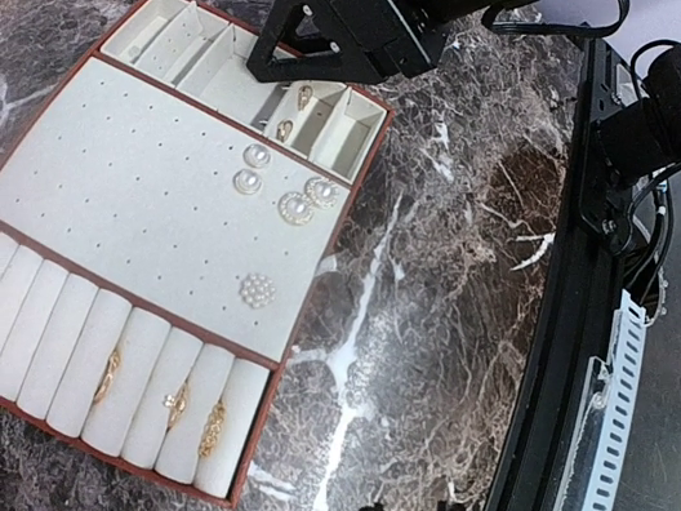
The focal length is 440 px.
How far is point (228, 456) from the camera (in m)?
0.154
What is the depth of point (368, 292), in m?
0.225
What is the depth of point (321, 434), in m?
0.197
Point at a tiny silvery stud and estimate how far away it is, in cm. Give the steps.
Pixel: (297, 208)
Edge pixels: (296, 192), (296, 225)
Apparent size = 225 - 192 = 33 px
Actual size ≈ 1.5 cm
Depth = focal length · actual size / apparent size = 440 · 1.5 / 33 = 20.0 cm
